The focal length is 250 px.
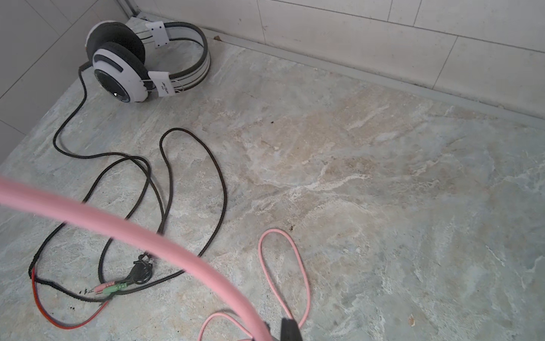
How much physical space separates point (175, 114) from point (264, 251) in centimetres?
30.7

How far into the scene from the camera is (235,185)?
0.41 meters

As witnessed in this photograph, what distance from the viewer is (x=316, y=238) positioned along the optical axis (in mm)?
346

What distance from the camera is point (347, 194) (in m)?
0.36

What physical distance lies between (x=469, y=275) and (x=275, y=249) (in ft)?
0.79

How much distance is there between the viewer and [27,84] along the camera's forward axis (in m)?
0.58

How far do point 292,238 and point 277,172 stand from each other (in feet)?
0.33

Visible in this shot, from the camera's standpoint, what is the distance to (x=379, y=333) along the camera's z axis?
0.28 metres

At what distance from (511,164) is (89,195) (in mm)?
654

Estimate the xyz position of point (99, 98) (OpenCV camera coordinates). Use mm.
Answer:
(-365, -139, 559)

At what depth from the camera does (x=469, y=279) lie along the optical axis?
29.1 centimetres

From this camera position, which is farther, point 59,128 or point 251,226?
point 59,128

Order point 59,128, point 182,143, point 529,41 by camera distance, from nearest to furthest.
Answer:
point 529,41 < point 182,143 < point 59,128

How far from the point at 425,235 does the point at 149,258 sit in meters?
0.39

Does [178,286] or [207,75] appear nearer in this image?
[178,286]

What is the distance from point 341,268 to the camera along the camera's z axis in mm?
323

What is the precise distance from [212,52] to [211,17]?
0.09 m

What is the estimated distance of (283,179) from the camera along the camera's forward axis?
395 millimetres

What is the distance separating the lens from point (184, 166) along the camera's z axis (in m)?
0.44

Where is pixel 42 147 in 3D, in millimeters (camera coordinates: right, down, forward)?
(-463, -41, 527)

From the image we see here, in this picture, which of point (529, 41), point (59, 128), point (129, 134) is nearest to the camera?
point (529, 41)

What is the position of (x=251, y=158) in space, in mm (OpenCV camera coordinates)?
(-36, -16, 423)
